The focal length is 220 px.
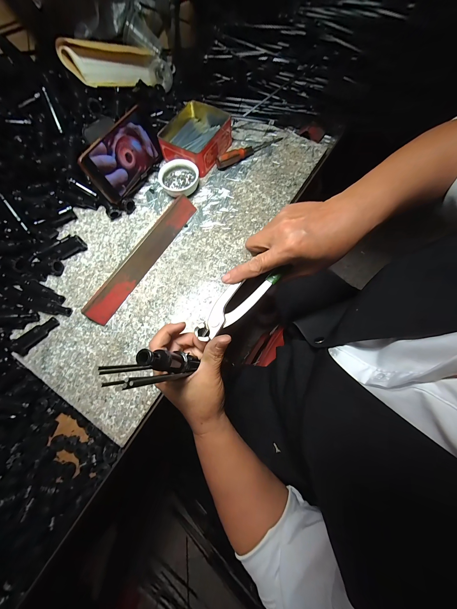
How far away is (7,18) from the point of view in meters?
0.418

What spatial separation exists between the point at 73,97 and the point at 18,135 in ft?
0.408

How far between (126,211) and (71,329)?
9.14 inches

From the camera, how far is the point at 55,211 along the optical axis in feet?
1.245

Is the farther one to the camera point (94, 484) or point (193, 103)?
point (193, 103)

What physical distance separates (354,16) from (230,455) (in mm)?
748

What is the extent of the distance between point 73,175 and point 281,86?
448 mm

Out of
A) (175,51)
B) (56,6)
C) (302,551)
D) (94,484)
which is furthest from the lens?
(175,51)

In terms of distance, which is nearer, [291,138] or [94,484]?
[94,484]

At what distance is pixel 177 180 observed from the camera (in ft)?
1.397

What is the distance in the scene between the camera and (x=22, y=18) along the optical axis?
0.418 metres

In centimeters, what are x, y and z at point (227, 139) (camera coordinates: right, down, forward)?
(-0.3, -33.6, 45.5)

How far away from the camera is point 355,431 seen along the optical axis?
18.1 cm

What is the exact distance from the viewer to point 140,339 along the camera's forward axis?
32.9 cm

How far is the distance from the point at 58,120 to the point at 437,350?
0.617m

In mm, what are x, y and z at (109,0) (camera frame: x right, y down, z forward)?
(-248, -629, 467)

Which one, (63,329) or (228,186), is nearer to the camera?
(63,329)

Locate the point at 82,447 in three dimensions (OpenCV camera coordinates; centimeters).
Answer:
(-20.6, 20.1, 29.5)

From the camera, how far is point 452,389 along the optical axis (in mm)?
147

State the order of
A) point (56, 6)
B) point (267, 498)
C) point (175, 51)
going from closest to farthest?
1. point (267, 498)
2. point (56, 6)
3. point (175, 51)

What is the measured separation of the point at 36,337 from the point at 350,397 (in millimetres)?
426

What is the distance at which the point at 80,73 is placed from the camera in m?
0.410

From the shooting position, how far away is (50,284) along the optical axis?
367 mm
